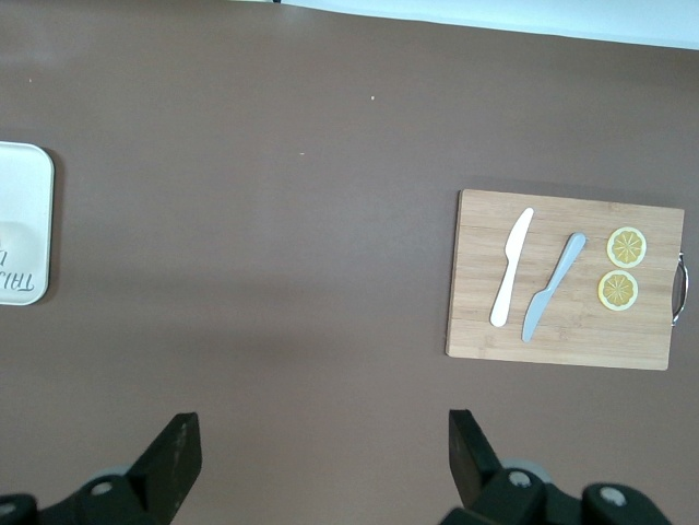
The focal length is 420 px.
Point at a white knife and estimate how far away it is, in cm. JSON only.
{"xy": [516, 241], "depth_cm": 59.7}
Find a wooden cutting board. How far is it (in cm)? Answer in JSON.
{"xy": [579, 333], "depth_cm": 60.8}
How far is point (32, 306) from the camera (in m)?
0.585
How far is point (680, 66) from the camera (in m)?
0.613
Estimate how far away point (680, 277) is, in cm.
61.9
